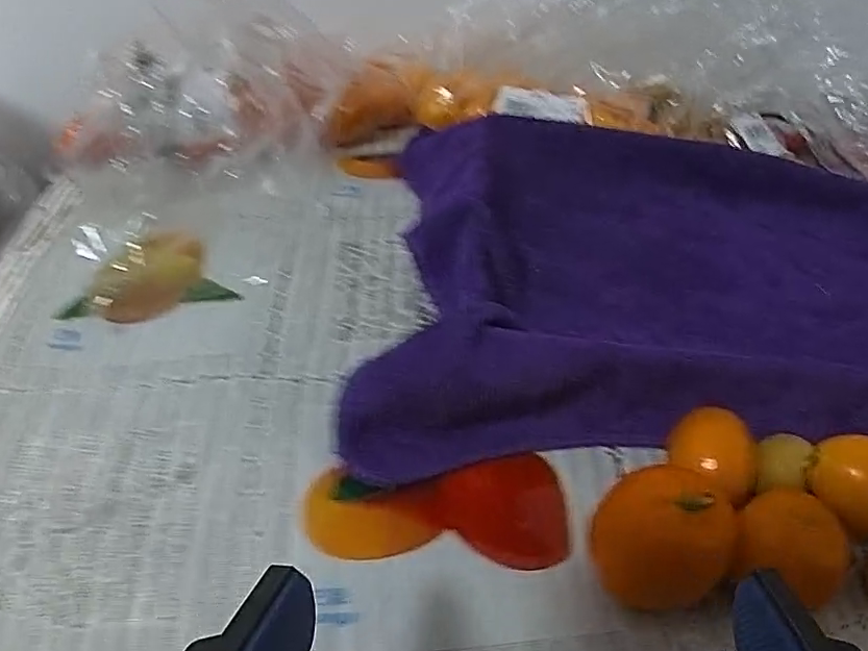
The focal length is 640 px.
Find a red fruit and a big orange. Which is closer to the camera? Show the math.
Red fruit: at (502, 507), depth ≈ 19.9 cm
Big orange: at (665, 530), depth ≈ 16.4 cm
Comparison: 16.4 < 19.9
Answer: big orange
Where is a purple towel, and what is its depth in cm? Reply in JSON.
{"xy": [613, 286], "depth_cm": 28.7}
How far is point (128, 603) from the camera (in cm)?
15.4
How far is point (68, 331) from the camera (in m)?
0.225
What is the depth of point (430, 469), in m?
0.202
